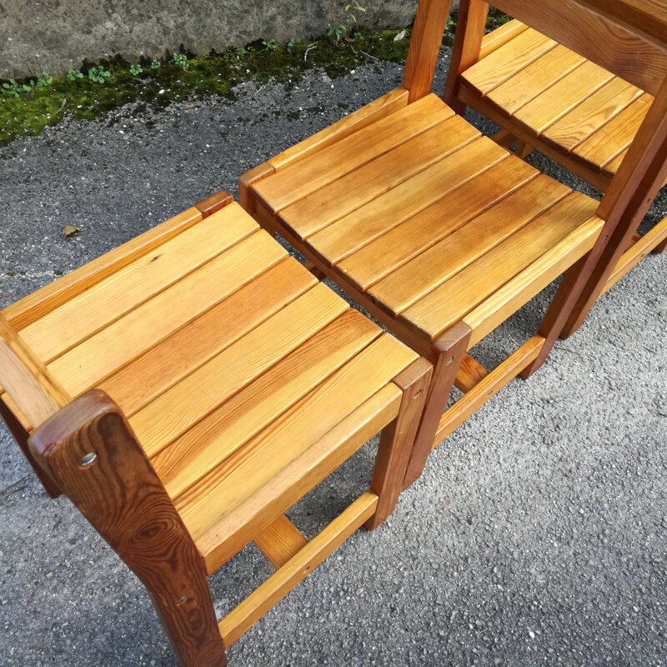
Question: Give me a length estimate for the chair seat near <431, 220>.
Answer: around 0.50 m

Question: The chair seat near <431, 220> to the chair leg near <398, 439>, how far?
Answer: around 0.33 m

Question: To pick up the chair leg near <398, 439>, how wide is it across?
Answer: around 0.04 m

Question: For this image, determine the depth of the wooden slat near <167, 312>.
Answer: around 1.26 m

